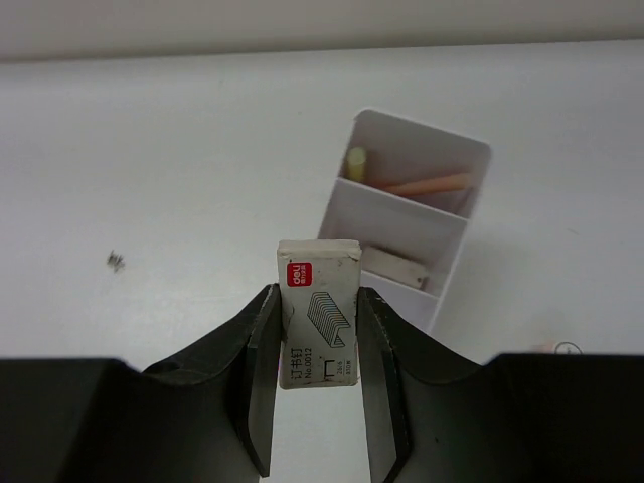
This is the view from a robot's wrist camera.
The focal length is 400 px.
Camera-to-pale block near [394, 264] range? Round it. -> 34cm
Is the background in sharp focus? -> No, it's blurry
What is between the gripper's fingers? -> It is a small white box with a red deli label.
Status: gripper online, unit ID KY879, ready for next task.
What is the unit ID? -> KY879
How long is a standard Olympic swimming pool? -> An Olympic swimming pool is 50 meters long.
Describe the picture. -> A black gripper holds a small white box with a red label above a white surface, with a white compartment organizer behind it.
